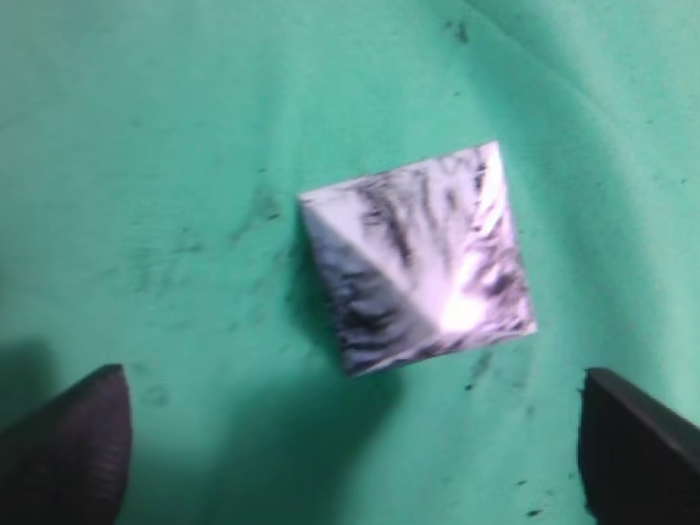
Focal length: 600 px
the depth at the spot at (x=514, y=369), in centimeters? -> That's 19.2 centimeters.
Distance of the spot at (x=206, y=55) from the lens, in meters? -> That's 0.173 meters.
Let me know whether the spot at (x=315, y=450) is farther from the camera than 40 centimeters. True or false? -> False.
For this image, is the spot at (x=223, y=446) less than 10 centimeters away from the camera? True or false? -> False.
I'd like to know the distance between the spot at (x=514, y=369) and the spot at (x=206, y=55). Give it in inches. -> Looks like 5.3 inches.
